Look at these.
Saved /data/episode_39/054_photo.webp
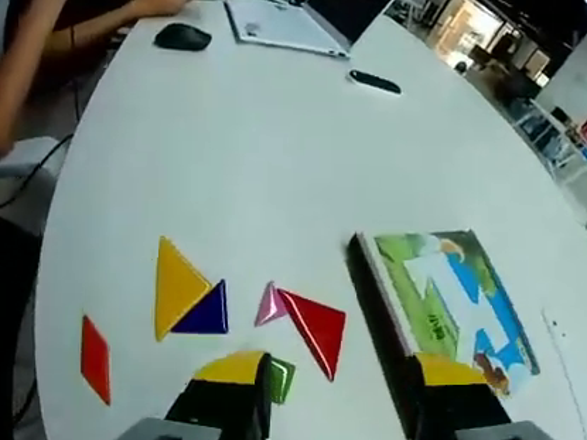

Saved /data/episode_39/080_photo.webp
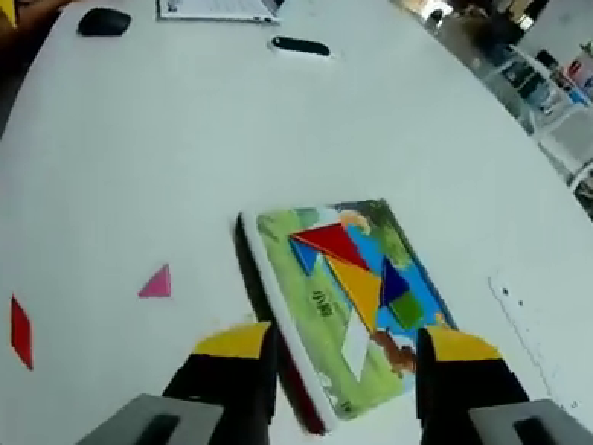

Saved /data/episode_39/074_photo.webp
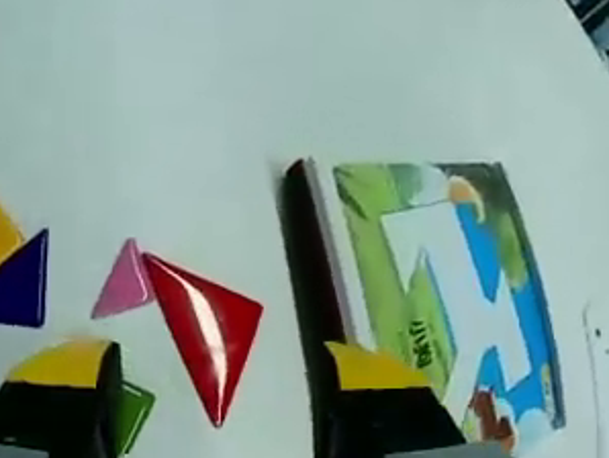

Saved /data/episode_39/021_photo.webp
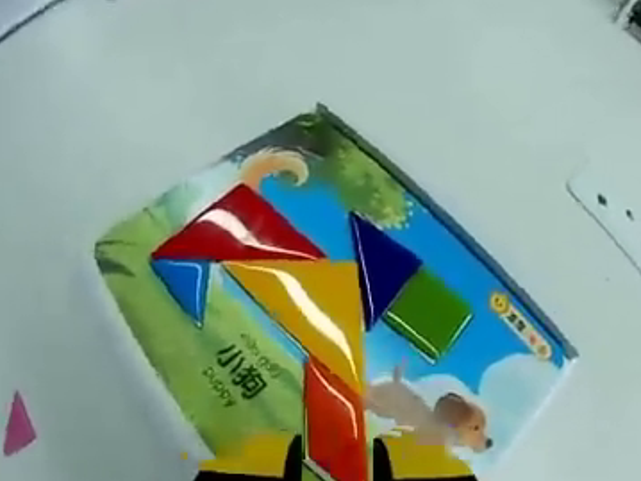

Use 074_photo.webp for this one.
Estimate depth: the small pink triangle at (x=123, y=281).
About 17.0 cm
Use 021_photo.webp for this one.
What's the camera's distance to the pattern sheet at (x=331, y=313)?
About 15.9 cm
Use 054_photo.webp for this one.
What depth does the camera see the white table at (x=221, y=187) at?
About 27.8 cm
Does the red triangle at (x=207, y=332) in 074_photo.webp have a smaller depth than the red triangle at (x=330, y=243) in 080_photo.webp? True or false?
True
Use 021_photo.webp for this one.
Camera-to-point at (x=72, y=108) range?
About 24.4 cm
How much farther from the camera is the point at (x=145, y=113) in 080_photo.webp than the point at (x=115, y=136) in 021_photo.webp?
12.2 cm
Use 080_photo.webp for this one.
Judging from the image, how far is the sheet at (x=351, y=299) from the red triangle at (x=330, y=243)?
About 6.0 cm
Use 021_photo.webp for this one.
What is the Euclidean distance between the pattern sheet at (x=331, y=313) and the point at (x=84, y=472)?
About 14.9 cm
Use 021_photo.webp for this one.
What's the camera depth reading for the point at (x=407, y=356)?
About 15.2 cm
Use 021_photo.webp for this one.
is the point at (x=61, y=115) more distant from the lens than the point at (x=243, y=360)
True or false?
True
